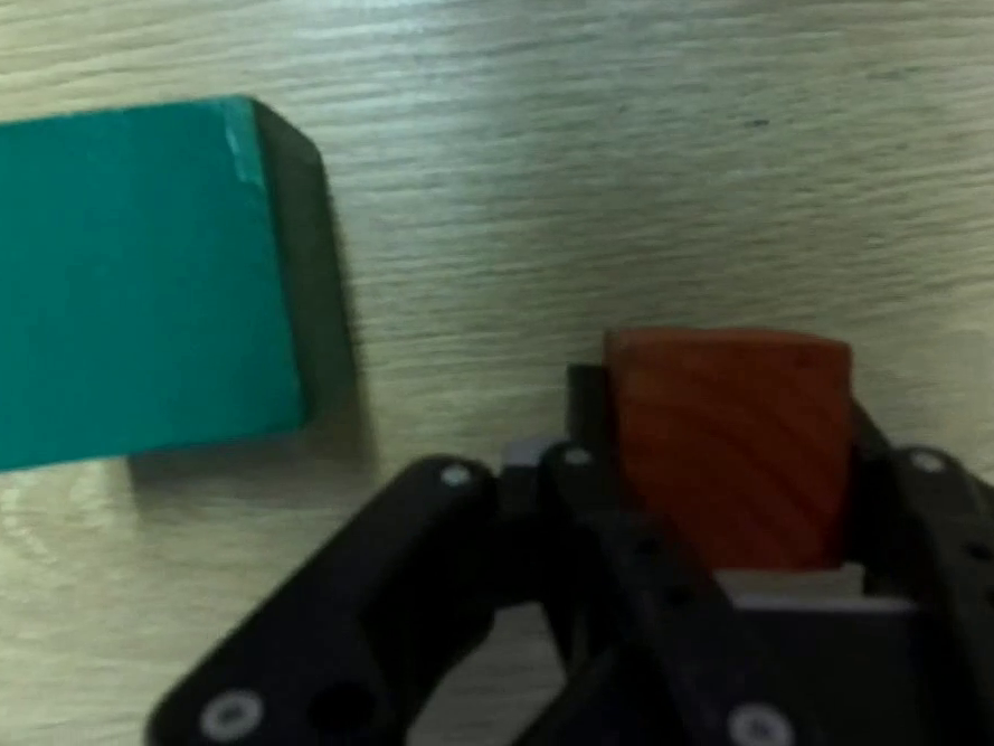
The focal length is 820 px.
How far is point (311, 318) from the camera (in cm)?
13.4
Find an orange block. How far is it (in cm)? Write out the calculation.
Location: (730, 444)
Endpoints: (617, 448), (852, 451)
Size in pixels = √((852 − 617)² + (451 − 448)²) = 235 px
True size ≈ 3.9 cm
Depth = focal length × true size ÷ size in pixels = 820 × 3.9 ÷ 235 = 13.6 cm
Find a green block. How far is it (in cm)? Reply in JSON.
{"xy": [104, 286], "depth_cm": 11.8}
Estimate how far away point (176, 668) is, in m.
0.17
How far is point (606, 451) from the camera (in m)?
0.13
